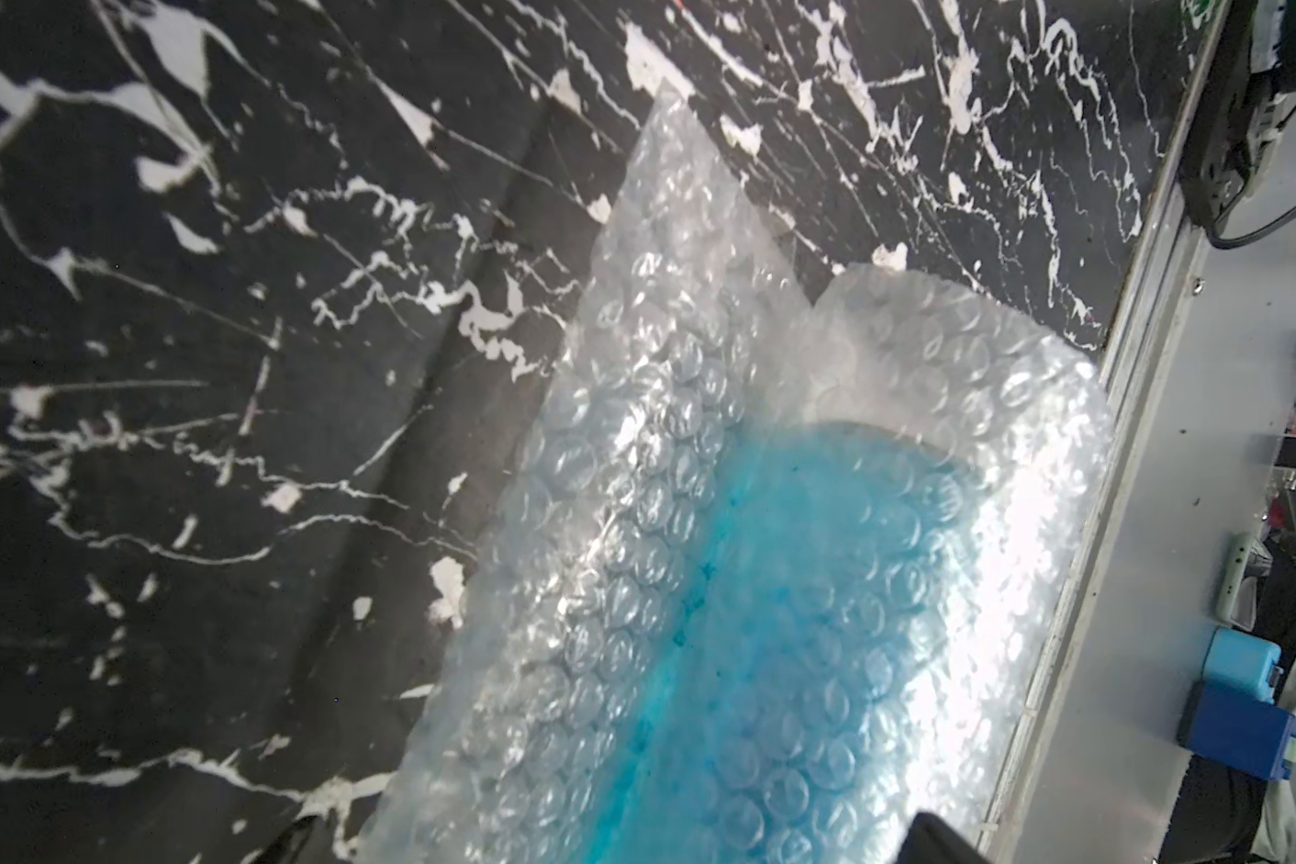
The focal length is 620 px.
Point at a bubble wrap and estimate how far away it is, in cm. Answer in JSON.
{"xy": [731, 464], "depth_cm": 14.7}
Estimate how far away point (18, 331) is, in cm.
8.2
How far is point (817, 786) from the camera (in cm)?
13.1
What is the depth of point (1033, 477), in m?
0.137
